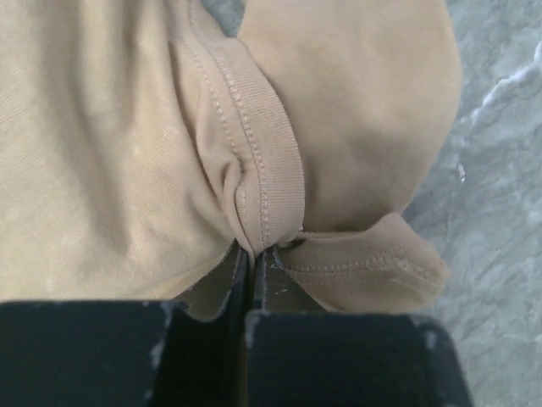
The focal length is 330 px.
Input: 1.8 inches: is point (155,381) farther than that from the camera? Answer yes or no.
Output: No
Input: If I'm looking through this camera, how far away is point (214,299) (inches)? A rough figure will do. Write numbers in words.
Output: Three inches
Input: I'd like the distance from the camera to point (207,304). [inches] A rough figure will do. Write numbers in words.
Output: Three inches
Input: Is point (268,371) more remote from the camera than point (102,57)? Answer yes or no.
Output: No
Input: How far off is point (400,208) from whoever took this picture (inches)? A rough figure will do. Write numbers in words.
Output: Six inches
